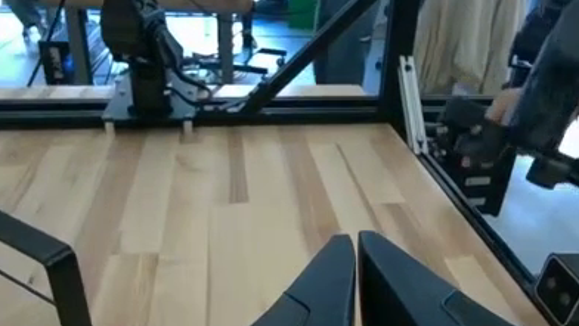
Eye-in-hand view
Of the spot at pixel (x=365, y=223) and the spot at pixel (x=124, y=146), the one nearer the lens is the spot at pixel (x=365, y=223).
Along the camera's viewing axis, the spot at pixel (x=129, y=251) is 1.5 ft out.
Measured in 3D, the distance from the spot at pixel (x=129, y=251) to the spot at pixel (x=25, y=12) is 11.3 ft.
In the real scene, the spot at pixel (x=58, y=73) and the spot at pixel (x=124, y=146) are separated by 6.4 ft, point to point.
The straight-line distance between the spot at pixel (x=430, y=81) and the spot at pixel (x=442, y=50) is 0.5 ft.
From the look of it, the spot at pixel (x=58, y=73) is 7.7 ft from the camera.
Measured from the camera, the spot at pixel (x=430, y=81) is 8.0 ft away.
